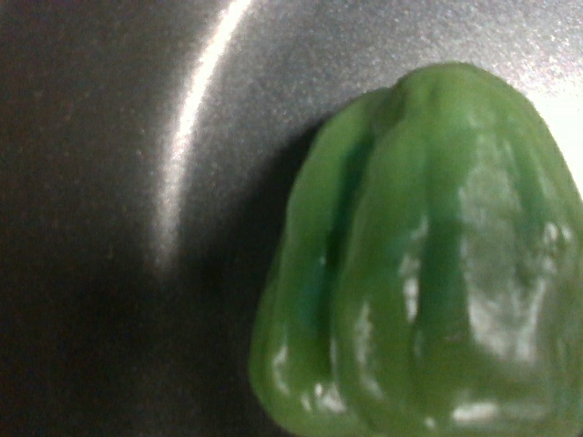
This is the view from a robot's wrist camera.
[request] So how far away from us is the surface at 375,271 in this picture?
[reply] Roughly 6.8 cm.
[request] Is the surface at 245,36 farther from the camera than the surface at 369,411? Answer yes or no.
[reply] Yes.
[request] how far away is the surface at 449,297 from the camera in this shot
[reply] Roughly 6.5 cm.
